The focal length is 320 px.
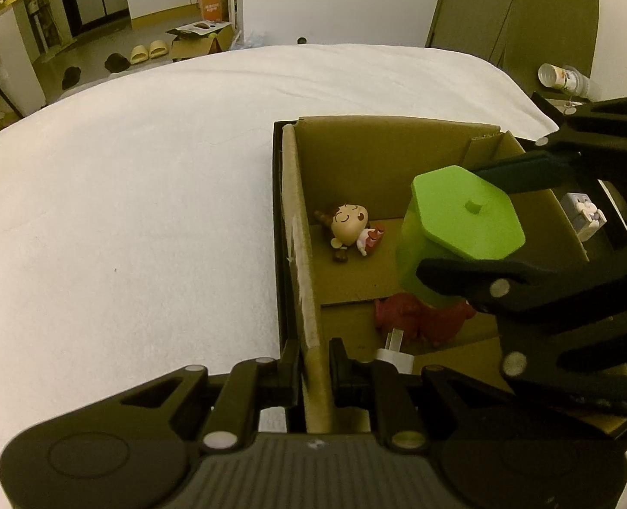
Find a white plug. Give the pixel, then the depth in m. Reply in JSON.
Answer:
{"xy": [395, 351], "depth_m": 0.176}

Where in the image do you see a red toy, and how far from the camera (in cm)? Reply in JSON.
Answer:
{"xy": [423, 322], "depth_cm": 18.2}

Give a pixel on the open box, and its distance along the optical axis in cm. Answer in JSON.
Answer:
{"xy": [362, 162], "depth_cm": 20.4}

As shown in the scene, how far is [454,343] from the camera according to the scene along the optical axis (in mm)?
193

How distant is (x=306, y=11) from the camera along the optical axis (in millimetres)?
1120

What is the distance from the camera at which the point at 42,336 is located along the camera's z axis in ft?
0.633

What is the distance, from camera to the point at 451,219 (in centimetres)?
12.2

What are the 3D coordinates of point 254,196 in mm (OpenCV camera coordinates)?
(-50, -50, 272)

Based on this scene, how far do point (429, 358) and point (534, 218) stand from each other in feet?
0.384

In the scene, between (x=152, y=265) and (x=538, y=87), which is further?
(x=538, y=87)

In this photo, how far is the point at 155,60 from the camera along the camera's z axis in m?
1.287

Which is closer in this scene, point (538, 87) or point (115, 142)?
point (115, 142)

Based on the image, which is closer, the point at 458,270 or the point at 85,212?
the point at 458,270

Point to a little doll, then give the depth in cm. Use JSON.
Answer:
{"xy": [350, 231], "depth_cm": 21.4}

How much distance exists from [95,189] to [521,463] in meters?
0.370

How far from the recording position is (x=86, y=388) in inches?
6.93

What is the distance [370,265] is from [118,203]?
23.6 centimetres

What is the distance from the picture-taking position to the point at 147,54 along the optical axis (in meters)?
1.304

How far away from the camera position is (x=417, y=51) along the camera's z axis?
0.472 meters

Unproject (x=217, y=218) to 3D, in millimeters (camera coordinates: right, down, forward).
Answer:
(-79, -31, 258)

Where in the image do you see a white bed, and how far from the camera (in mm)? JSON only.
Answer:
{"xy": [147, 196], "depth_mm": 270}

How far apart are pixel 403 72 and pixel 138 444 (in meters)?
0.516
